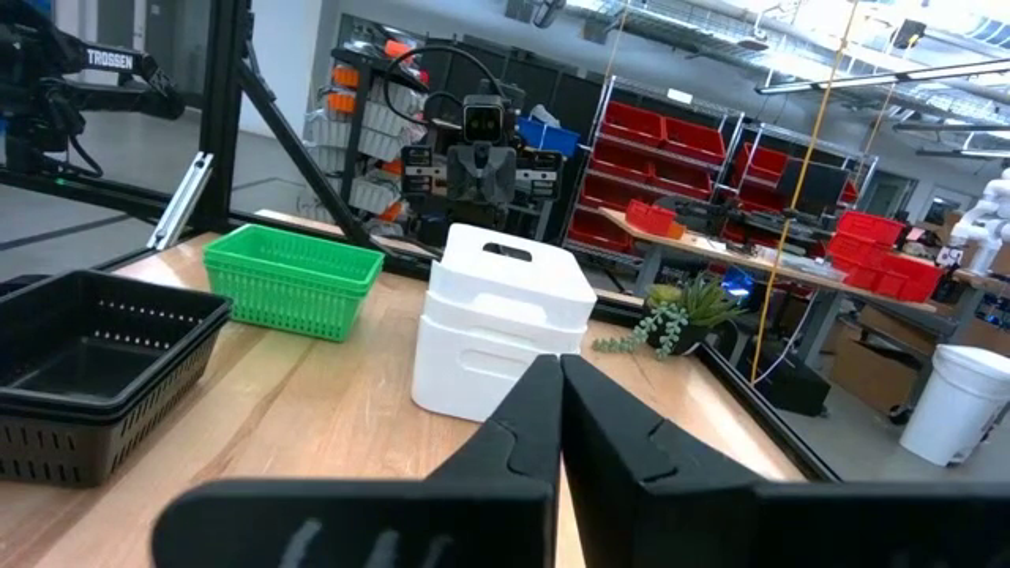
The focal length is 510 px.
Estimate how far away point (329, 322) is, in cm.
47.6
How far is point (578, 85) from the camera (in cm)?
399.5
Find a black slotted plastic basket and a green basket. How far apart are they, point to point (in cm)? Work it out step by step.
Black slotted plastic basket: at (106, 336), depth ≈ 37.3 cm
Green basket: at (295, 278), depth ≈ 45.7 cm
Difference across the image ≈ 11.5 cm
Depth difference = 45.7 - 37.3 = 8.4 cm
Straight-line distance = √(difference across the image² + depth difference²) = √(11.5² + 8.4²) = 14.2 cm
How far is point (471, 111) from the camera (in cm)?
56.7
